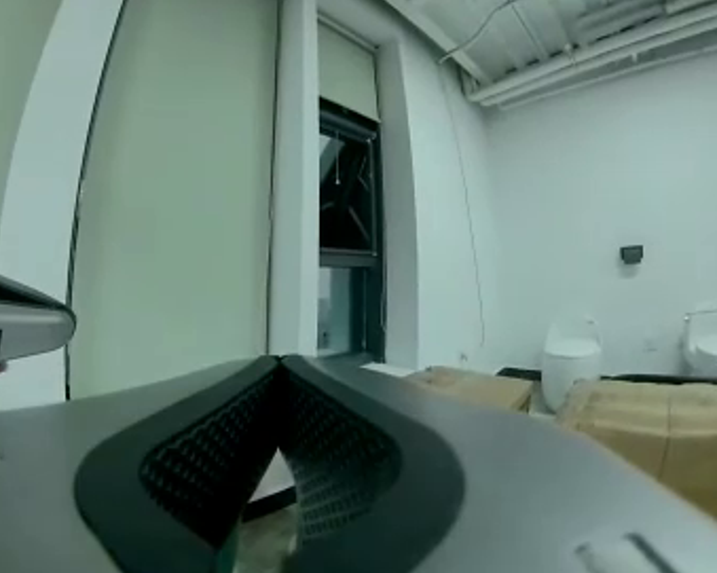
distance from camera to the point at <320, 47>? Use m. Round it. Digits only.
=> 1.56
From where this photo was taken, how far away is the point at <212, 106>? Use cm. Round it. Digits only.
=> 110
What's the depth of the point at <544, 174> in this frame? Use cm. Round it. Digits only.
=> 262
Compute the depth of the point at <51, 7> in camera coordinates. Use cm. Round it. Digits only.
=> 54
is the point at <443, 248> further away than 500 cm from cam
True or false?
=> False.
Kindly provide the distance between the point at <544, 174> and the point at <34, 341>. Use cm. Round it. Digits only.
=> 325
